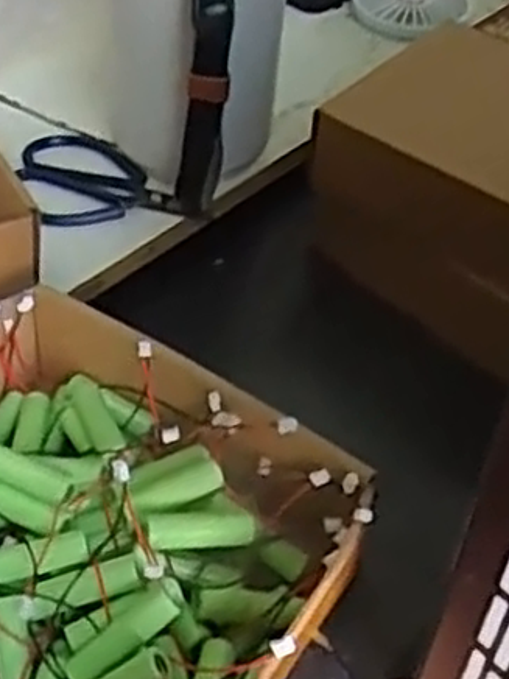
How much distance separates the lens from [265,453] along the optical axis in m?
0.463

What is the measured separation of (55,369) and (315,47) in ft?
1.149

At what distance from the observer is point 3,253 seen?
0.519m

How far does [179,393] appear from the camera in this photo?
48.4cm

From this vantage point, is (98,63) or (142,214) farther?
(98,63)

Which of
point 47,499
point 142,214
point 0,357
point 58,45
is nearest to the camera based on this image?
point 47,499

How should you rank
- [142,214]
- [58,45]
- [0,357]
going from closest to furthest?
[0,357], [142,214], [58,45]

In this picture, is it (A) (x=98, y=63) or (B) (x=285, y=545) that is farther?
(A) (x=98, y=63)

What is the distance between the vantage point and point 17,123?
661 millimetres

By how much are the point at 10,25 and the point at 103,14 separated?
0.060 meters

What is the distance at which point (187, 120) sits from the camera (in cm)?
56.8

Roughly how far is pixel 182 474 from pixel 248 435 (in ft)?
0.109

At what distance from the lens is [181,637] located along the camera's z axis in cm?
42.5

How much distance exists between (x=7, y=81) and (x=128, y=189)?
0.148m

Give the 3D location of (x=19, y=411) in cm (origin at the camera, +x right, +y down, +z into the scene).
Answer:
(-11.8, 3.6, 52.1)

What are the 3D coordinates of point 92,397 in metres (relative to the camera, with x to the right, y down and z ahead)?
(-0.079, 0.028, 0.507)

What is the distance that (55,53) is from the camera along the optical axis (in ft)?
2.243

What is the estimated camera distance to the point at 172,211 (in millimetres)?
607

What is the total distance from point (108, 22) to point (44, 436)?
0.964 ft

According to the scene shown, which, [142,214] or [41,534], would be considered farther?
[142,214]

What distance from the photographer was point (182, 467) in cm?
46.6

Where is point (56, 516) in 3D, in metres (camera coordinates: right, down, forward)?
(-0.084, 0.075, 0.446)

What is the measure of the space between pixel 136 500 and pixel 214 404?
0.056 metres
